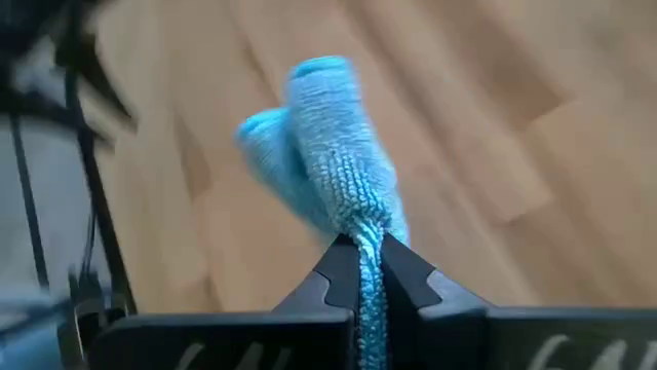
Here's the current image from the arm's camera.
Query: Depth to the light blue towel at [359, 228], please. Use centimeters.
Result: roughly 9.7cm
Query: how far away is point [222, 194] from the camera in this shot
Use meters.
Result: roughly 0.294m
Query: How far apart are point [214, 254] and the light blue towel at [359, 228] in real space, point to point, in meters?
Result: roughly 0.223m
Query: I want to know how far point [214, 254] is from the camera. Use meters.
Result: roughly 0.286m
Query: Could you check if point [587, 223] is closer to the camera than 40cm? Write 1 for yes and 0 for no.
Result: 1
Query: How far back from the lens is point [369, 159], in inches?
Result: roughly 4.1in
